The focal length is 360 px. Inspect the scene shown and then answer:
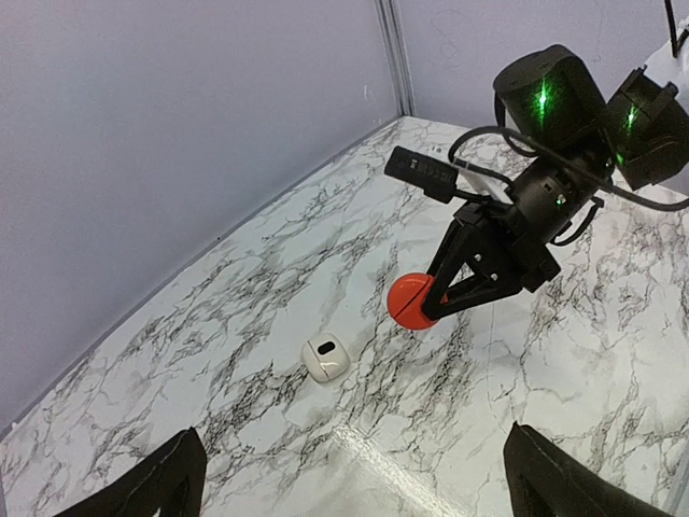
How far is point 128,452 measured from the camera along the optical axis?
0.351m

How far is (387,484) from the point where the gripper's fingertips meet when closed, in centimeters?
24.0

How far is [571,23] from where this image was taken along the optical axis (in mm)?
446

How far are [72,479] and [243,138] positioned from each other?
1.996ft

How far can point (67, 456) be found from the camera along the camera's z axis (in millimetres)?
356

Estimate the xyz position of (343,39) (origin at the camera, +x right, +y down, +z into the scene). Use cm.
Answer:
(-1.5, -46.7, 65.1)

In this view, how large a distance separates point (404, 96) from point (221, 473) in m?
0.846

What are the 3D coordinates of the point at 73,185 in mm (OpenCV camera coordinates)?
(-413, -119, 424)

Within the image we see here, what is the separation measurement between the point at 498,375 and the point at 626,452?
6.03 inches

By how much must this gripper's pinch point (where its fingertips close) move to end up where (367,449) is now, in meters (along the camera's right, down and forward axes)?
(0.015, 0.119, 0.219)

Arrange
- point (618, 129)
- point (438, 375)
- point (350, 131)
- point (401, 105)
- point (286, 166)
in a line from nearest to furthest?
point (618, 129) < point (438, 375) < point (286, 166) < point (350, 131) < point (401, 105)

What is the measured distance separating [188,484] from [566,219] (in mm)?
289

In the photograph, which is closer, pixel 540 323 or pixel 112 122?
pixel 540 323

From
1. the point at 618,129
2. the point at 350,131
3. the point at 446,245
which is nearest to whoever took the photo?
the point at 618,129

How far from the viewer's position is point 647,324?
0.311 m

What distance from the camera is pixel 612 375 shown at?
289 millimetres

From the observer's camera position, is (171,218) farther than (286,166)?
No

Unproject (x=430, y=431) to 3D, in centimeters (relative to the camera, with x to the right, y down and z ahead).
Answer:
(7.4, 15.4, 31.0)

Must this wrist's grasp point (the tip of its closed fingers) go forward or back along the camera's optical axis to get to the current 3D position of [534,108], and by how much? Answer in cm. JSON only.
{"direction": "forward", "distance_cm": 12.5}

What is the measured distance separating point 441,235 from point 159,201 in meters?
0.447

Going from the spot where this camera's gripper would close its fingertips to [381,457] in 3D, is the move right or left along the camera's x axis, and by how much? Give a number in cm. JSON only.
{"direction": "right", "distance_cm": 2.7}

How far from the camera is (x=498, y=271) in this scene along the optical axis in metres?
0.260

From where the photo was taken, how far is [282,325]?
44.4cm

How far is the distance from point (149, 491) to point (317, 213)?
55.0 cm

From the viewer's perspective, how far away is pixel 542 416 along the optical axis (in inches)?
11.33

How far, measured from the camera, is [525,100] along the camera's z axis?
0.218m

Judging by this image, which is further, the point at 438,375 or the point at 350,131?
the point at 350,131
